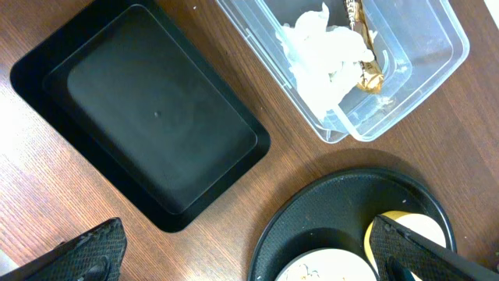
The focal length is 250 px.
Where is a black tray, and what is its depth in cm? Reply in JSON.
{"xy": [118, 81], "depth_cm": 33.4}
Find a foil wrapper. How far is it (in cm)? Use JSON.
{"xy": [369, 84], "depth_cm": 36.7}
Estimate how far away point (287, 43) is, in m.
0.283
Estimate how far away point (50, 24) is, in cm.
31.3
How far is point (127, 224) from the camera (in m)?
0.351
